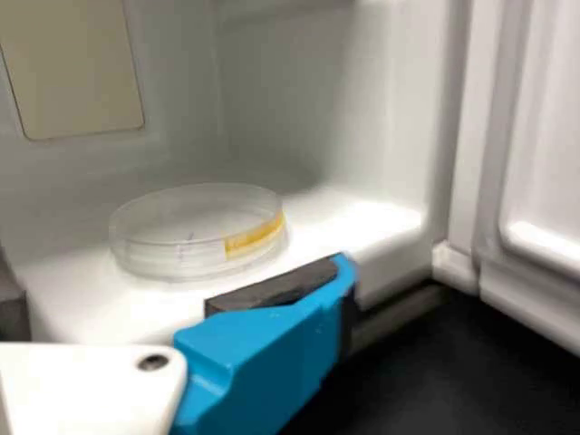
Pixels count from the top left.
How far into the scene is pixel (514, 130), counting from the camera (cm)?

about 19.3 cm

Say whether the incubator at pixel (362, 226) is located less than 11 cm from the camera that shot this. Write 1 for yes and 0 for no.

0

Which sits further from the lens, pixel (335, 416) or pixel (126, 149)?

pixel (126, 149)

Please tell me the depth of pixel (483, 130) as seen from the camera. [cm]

about 20.8 cm

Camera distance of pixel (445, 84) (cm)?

about 21.5 cm

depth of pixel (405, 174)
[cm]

about 24.9 cm

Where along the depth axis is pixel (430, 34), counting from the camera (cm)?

about 21.1 cm

